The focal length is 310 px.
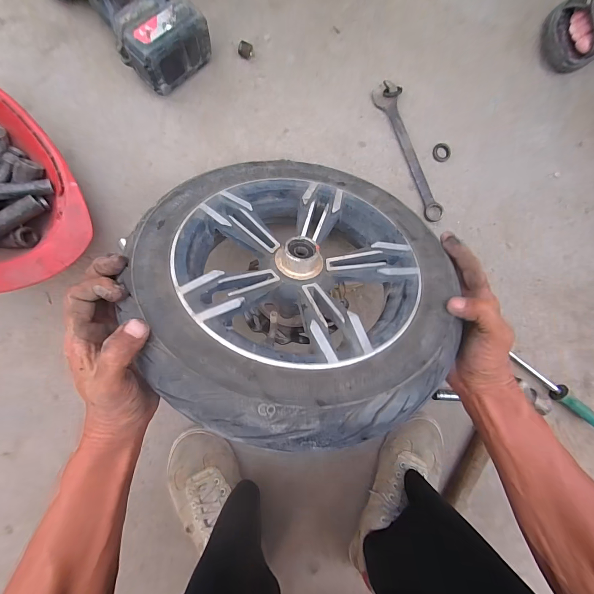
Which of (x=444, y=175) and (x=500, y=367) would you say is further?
(x=444, y=175)

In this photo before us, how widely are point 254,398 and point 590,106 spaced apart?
0.787 meters

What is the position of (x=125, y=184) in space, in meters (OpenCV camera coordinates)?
(-0.266, -0.175, 0.477)

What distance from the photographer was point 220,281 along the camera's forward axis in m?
0.310

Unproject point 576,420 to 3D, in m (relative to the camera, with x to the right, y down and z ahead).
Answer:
(0.508, 0.225, 0.556)

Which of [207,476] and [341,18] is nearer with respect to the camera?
[207,476]

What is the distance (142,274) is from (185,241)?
0.201 feet

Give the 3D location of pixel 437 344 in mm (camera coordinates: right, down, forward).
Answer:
(134, 46, 292)

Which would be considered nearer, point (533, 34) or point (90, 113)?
point (90, 113)

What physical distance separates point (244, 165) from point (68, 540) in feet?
1.413

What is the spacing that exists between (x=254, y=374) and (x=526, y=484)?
28.6cm

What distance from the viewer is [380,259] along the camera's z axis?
36.7 cm

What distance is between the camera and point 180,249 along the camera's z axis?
327 mm

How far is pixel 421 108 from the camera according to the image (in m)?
0.527

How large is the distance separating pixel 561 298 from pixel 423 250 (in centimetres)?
39.8

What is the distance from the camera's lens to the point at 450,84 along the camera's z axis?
1.741ft

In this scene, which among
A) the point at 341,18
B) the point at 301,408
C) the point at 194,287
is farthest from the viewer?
the point at 341,18

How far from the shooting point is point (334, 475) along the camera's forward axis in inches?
20.30

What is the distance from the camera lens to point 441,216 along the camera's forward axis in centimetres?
53.1

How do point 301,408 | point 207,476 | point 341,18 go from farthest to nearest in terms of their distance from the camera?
point 341,18
point 207,476
point 301,408

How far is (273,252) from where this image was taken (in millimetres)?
367

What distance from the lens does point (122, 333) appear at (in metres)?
0.244

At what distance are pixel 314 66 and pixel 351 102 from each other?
8.5cm
